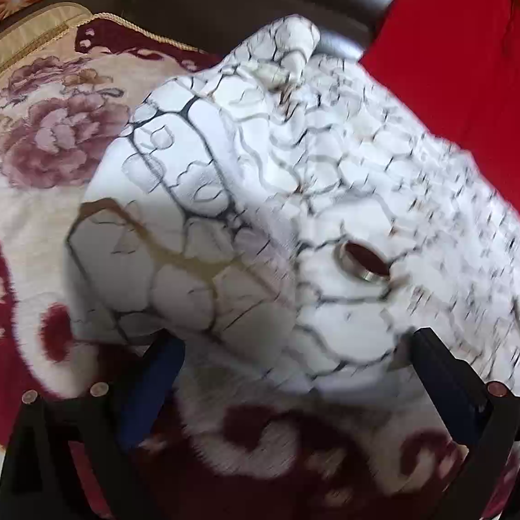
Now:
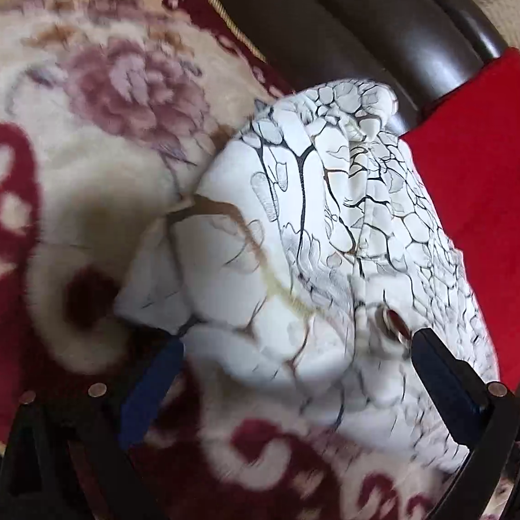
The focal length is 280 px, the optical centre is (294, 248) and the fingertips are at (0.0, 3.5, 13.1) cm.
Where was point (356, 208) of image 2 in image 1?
[299, 146]
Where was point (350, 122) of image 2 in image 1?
[260, 67]
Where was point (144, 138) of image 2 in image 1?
[76, 177]
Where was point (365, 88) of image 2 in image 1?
[276, 28]
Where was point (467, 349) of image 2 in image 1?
[499, 259]
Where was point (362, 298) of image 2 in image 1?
[307, 239]
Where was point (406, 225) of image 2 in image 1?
[380, 143]
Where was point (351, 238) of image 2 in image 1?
[296, 178]
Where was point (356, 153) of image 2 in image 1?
[288, 94]
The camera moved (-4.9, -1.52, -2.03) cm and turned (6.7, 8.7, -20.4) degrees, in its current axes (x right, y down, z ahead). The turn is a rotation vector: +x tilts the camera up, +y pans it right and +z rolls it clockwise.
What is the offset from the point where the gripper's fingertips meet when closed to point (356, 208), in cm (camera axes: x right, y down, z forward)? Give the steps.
In image 1: (299, 146)
Lens distortion: small
Without the rotation = (299, 146) rotated by (-6.7, -8.7, 20.4) degrees = (286, 182)
Parallax in x = 286 - 356 = -70 px
Pixels from centre = 286 - 294 = -8 px
Depth = (focal length * move right - pixels from centre * move ahead) / parallax = (280 * (-4.9) - (-8) * (-2.03)) / (-70) = (-1372 - 16.24) / (-70) = -1388.24 / (-70) = 19.8 cm
Right of the camera = (x - centre x) * depth / focal length = (356 - 294) * 19.8 / 280 = 4.4 cm
Down from the camera = (y - centre y) * depth / focal length = (208 - 248) * 19.8 / 280 = -2.8 cm
From the fingertips = (right, down, depth) - fingertips = (4.4, -2.8, 19.8) - (0.0, 3.5, 13.1) = (4.4, -6.3, 6.7) cm
Would the fingertips close on that exact spot? no
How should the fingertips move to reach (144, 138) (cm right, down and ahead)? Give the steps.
In image 1: (76, 177)
Lens distortion: too large to triangulate
Depth by eye ≈ 14.7 cm
Right of the camera ≈ -9.4 cm
Down from the camera ≈ -6.9 cm
From the fingertips = (right, down, depth) - fingertips = (-9.4, -6.9, 14.7) - (0.0, 3.5, 13.1) = (-9.4, -10.4, 1.6) cm
Would the fingertips close on that exact spot? no
